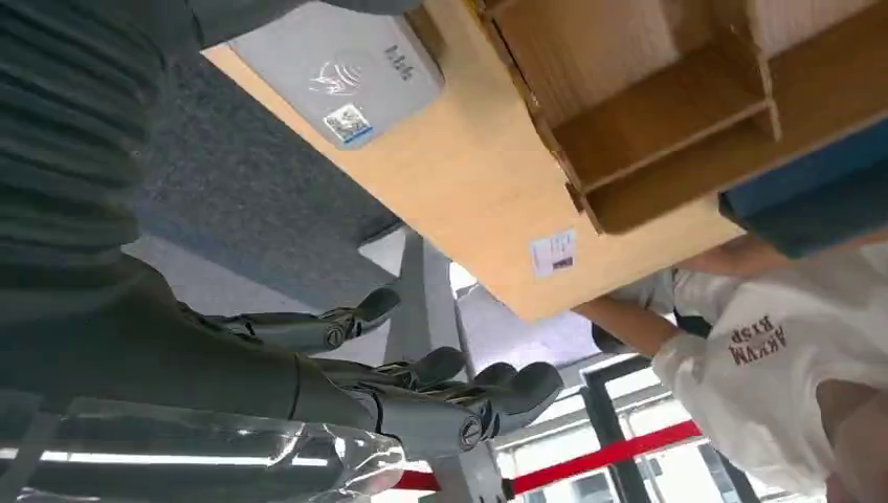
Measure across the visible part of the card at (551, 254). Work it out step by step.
Real size ≈ 5.4 cm
Edge pixels: (531, 261), (575, 247)
Apparent size = √((575 - 531)² + (261 - 247)²) = 46 px
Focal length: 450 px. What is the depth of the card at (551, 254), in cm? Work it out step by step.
Distance from the camera = focal length × real size / apparent size = 450 × 5.4 / 46 = 52.8 cm
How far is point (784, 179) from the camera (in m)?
0.437
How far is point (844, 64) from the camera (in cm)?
22.2
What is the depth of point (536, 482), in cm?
142.3
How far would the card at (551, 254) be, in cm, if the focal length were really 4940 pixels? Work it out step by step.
Distance from the camera = focal length × real size / apparent size = 4940 × 5.4 / 46 = 579.9 cm
